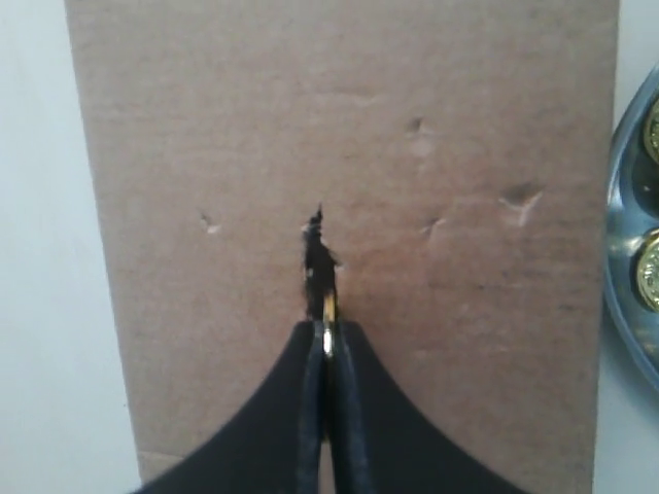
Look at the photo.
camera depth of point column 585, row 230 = 11 cm
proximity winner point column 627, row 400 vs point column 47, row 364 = Point column 627, row 400
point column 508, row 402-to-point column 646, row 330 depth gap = 8 cm
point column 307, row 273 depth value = 14 cm
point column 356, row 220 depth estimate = 13 cm
